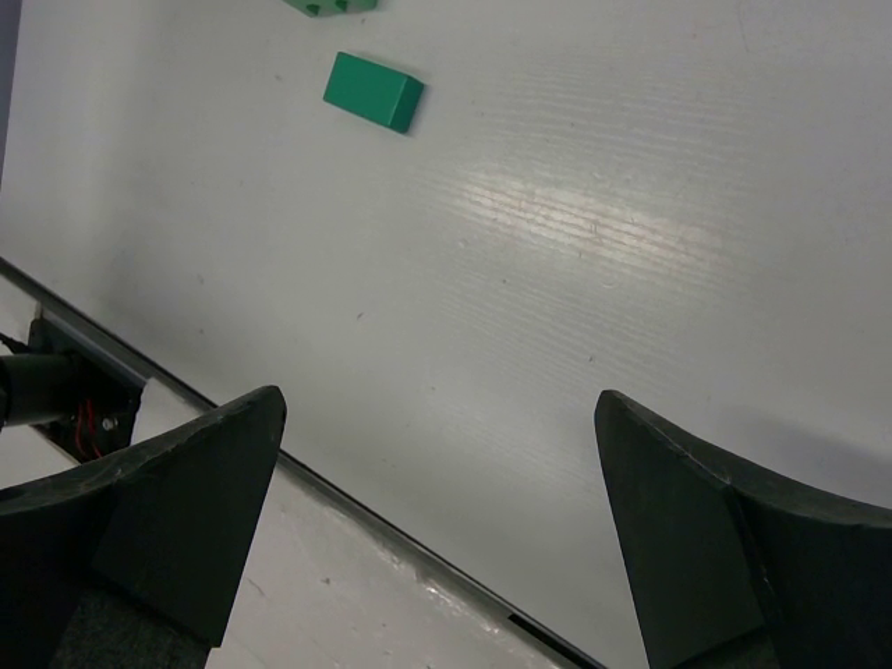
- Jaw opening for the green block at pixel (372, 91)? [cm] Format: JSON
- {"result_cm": 2.9}
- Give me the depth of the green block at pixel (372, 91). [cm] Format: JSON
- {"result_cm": 30.8}
